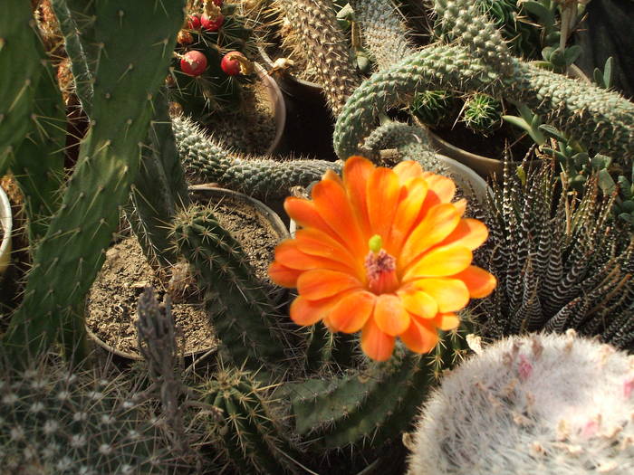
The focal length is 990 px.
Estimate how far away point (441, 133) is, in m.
0.536
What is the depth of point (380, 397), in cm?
35.6
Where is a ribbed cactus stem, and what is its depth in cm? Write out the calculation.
Pixel: (469, 76)
Edges: (358, 90), (632, 111)
Span in the image = √((632 - 358)² + (111 - 90)²) = 275 px
Real span ≈ 12.5 cm
Distance = focal length × real span / span in the image = 990 × 12.5 / 275 = 45.0 cm
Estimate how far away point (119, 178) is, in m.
0.341
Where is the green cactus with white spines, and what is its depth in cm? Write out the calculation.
Pixel: (243, 166)
Edges: (179, 148), (337, 170)
Span in the image = √((337 - 179)² + (170 - 148)²) = 160 px
Real span ≈ 7.8 cm
Distance = focal length × real span / span in the image = 990 × 7.8 / 160 = 48.3 cm
